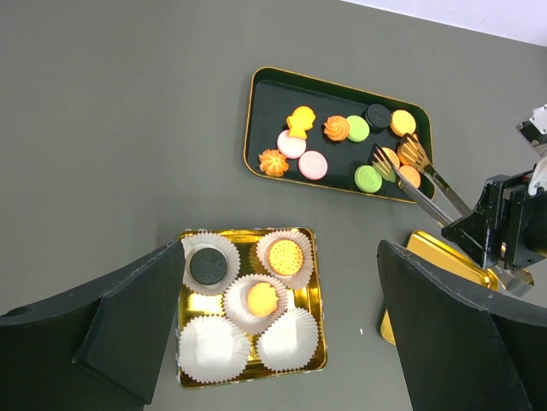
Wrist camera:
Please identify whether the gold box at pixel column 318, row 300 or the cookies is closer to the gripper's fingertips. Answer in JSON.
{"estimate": "gold box"}
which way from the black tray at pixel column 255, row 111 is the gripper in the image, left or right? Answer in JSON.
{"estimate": "right"}
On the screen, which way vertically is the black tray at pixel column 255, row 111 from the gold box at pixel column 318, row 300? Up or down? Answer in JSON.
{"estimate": "up"}
